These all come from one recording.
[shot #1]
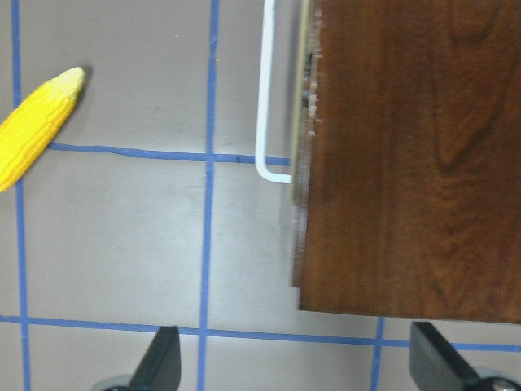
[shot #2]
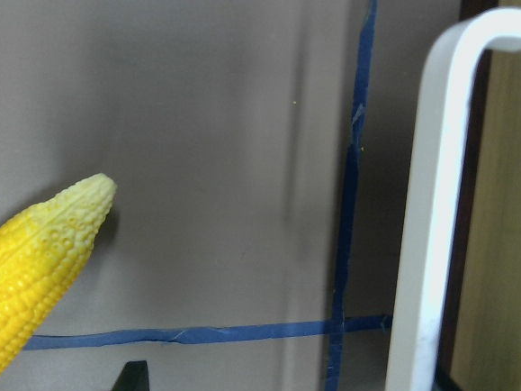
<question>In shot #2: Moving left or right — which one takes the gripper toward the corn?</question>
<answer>left</answer>
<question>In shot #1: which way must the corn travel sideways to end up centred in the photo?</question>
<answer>right</answer>
